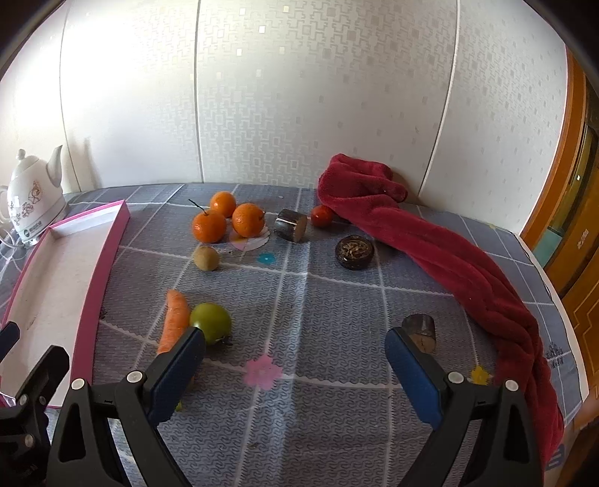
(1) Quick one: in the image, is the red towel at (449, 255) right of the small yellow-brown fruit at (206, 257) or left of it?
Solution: right
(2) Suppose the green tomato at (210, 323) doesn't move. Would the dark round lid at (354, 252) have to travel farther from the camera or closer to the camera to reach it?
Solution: closer
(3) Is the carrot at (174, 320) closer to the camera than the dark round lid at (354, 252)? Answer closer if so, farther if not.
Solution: closer
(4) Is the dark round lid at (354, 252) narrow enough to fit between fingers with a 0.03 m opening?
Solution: no
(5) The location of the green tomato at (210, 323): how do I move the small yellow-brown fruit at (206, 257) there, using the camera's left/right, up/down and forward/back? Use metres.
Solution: right by 0.025 m, down by 0.049 m and back by 0.057 m
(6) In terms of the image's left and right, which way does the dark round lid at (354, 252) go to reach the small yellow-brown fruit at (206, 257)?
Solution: left
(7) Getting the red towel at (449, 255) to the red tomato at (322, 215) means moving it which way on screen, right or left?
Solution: left
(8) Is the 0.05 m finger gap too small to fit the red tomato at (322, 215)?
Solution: no
